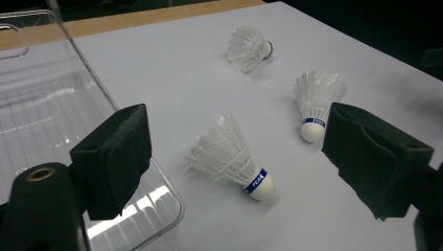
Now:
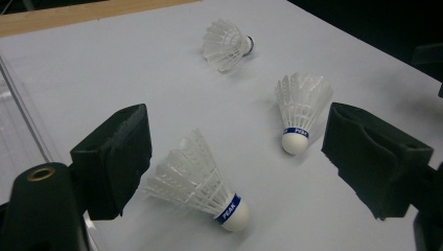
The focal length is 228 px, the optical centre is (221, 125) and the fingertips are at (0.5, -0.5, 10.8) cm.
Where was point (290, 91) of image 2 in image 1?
[308, 87]
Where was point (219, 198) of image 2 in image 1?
[250, 169]
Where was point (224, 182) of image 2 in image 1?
[253, 157]
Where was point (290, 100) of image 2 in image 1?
[308, 95]
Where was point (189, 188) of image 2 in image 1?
[225, 159]
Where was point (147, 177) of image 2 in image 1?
[191, 147]
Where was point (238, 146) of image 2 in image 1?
[262, 134]
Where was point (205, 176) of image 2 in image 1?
[238, 149]
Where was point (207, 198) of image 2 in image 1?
[239, 168]
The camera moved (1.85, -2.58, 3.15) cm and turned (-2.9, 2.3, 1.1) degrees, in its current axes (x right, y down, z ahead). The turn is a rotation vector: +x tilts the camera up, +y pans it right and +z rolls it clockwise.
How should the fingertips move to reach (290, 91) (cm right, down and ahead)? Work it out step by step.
Match in image 1: (308, 87)
Lens distortion: small
With the camera's turn undone = (308, 87) rotated by (2.9, -2.3, -1.1) degrees = (298, 74)
Parallax in y = 74 - 91 = -17 px
Pixels from centre = 74 - 125 = -51 px
Depth = (focal length × move down - pixels from centre × move ahead) / parallax = (228 × (-2.58) - (-51) × 3.15) / (-17) = (-588.24 - (-160.65)) / (-17) = -427.59 / (-17) = 25.2 cm
Right of the camera = (x - centre x) × depth / focal length = (290 - 221) × 25.2 / 228 = 7.6 cm
Down from the camera = (y - centre y) × depth / focal length = (91 - 125) × 25.2 / 228 = -3.8 cm
Offset = (right, down, depth) - fingertips = (7.6, -3.8, 25.2) - (0.5, -0.5, 10.8) = (7.1, -3.3, 14.4) cm
Between the fingers? no
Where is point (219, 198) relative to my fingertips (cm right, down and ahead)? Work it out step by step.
Match in image 1: (250, 169)
Lens distortion: small
With the camera's turn undone = (250, 169) rotated by (2.9, -2.3, -1.1) degrees = (241, 157)
Parallax in y = 157 - 198 = -41 px
Pixels from centre = 157 - 125 = 32 px
Depth = (focal length × move down - pixels from centre × move ahead) / parallax = (228 × (-2.58) - 32 × 3.15) / (-41) = (-588.24 - 100.8) / (-41) = -689.04 / (-41) = 16.8 cm
Right of the camera = (x - centre x) × depth / focal length = (219 - 221) × 16.8 / 228 = -0.1 cm
Down from the camera = (y - centre y) × depth / focal length = (198 - 125) × 16.8 / 228 = 5.4 cm
Offset = (right, down, depth) - fingertips = (-0.1, 5.4, 16.8) - (0.5, -0.5, 10.8) = (-0.6, 5.9, 6.0) cm
Between the fingers? no
